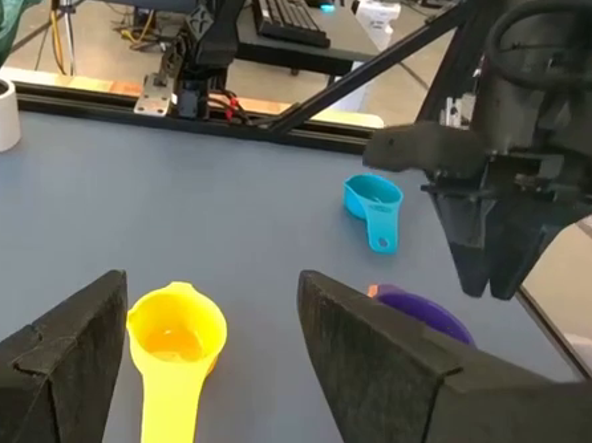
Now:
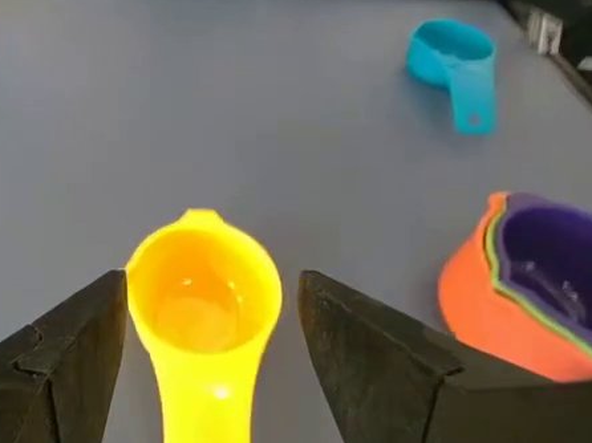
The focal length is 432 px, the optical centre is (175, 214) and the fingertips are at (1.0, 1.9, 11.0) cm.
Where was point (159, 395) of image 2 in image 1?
[143, 400]
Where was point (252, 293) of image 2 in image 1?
[209, 336]
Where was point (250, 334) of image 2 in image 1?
[205, 354]
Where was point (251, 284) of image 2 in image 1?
[208, 331]
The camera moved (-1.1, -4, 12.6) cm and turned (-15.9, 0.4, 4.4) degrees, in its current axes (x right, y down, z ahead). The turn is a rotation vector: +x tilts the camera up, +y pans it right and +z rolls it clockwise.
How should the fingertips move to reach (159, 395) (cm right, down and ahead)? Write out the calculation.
In image 1: (143, 400)
Lens distortion: small
Corrected for the turn = (143, 400) rotated by (15.9, -0.4, -4.4) degrees = (151, 272)
Disparity in y = 272 - 395 = -123 px
Pixels from centre = 272 - 214 = 58 px
Depth = (focal length * move down - pixels from centre * move ahead) / disparity = (432 * (-4) - 58 * 12.6) / (-123) = (-1728 - 730.8) / (-123) = -2458.8 / (-123) = 20.0 cm
Right of the camera = (x - centre x) * depth / focal length = (159 - 175) * 20.0 / 432 = -0.7 cm
Down from the camera = (y - centre y) * depth / focal length = (395 - 214) * 20.0 / 432 = 8.4 cm
Offset = (right, down, depth) - fingertips = (-0.7, 8.4, 20.0) - (1.0, 1.9, 11.0) = (-1.7, 6.5, 9.0) cm
Would closing now pinch that exact spot? no
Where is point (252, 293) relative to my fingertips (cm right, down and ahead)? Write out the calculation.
In image 1: (209, 336)
Lens distortion: small
Corrected for the turn = (209, 336) rotated by (15.9, -0.4, -4.4) degrees = (209, 210)
Disparity in y = 210 - 293 = -83 px
Pixels from centre = 210 - 214 = -4 px
Depth = (focal length * move down - pixels from centre * move ahead) / disparity = (432 * (-4) - (-4) * 12.6) / (-83) = (-1728 - (-50.4)) / (-83) = -1677.6 / (-83) = 20.2 cm
Right of the camera = (x - centre x) * depth / focal length = (252 - 175) * 20.2 / 432 = 3.6 cm
Down from the camera = (y - centre y) * depth / focal length = (293 - 214) * 20.2 / 432 = 3.7 cm
Offset = (right, down, depth) - fingertips = (3.6, 3.7, 20.2) - (1.0, 1.9, 11.0) = (2.6, 1.8, 9.2) cm
Would closing now pinch that exact spot? no
